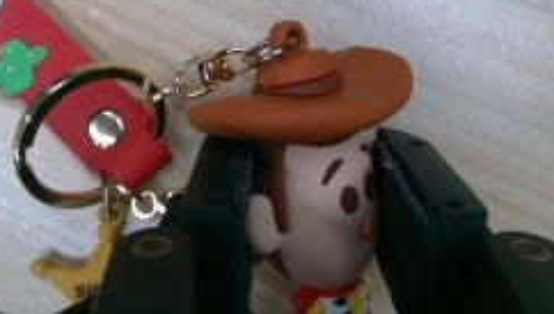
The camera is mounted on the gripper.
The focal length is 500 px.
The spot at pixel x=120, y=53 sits 10.6 cm from the camera.
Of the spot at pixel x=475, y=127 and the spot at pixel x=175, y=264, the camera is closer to the spot at pixel x=175, y=264.
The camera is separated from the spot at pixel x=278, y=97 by 8.4 cm.
